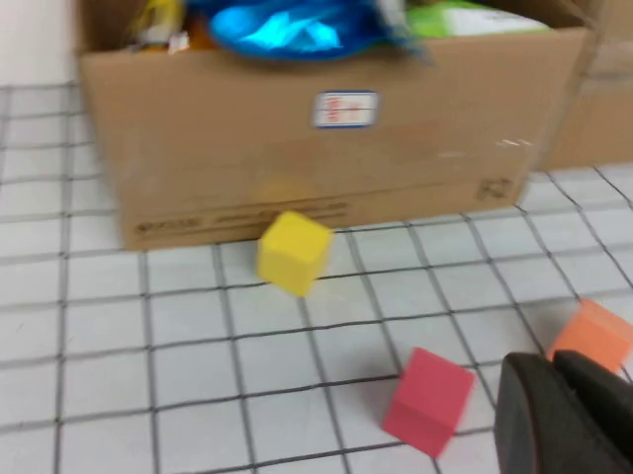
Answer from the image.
the red block near (431, 394) end-to-end length ... 5 centimetres
grip width for the red block near (431, 394) ... 3 centimetres
the yellow cube near (293, 246) est. width ... 5 centimetres
